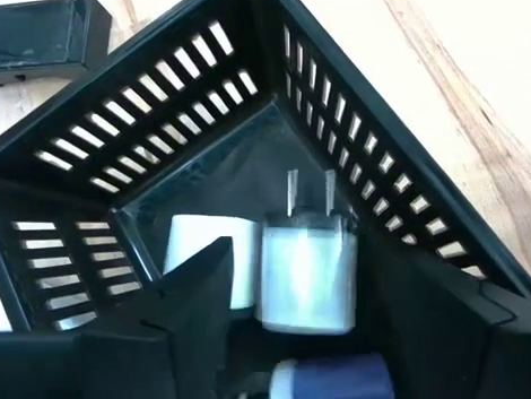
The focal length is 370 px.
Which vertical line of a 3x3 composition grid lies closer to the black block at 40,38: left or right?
Left.
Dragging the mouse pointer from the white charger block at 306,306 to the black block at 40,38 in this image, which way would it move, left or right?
Left.
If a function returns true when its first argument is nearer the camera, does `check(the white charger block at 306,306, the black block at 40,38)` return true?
Yes.
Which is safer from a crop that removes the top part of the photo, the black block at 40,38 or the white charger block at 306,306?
The white charger block.
